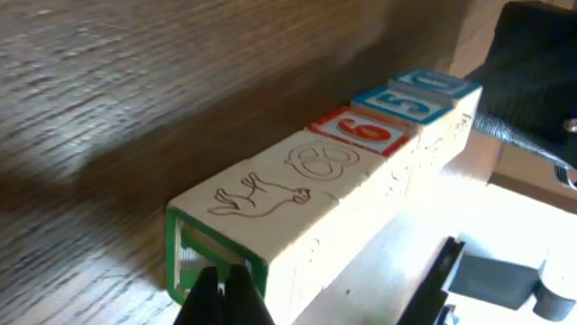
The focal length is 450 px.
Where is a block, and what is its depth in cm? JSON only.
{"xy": [285, 216], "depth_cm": 10.5}
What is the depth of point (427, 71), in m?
0.214
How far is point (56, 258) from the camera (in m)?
0.087
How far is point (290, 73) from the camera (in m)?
0.135
